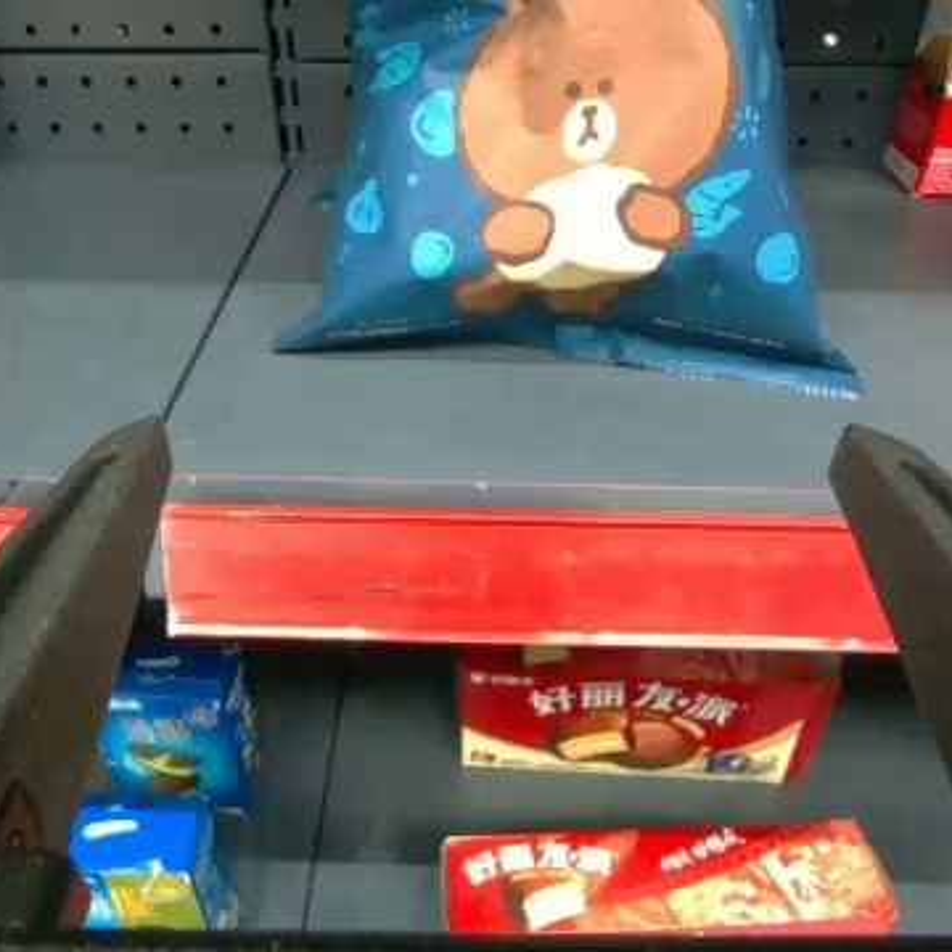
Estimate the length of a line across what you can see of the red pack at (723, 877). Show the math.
Physical size ≈ 24.7 cm
Opposite edges: (445, 877), (884, 877)
Apparent size = 884 − 445 = 439 px
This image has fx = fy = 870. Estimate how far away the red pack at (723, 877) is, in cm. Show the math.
Depth = focal length × physical size ÷ apparent size = 870 × 24.7 ÷ 439 = 48.9 cm
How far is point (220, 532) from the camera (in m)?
0.26
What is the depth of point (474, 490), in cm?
26.6
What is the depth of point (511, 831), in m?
0.62
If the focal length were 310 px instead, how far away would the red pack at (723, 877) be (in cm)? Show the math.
Depth = focal length × physical size ÷ apparent size = 310 × 24.7 ÷ 439 = 17.4 cm
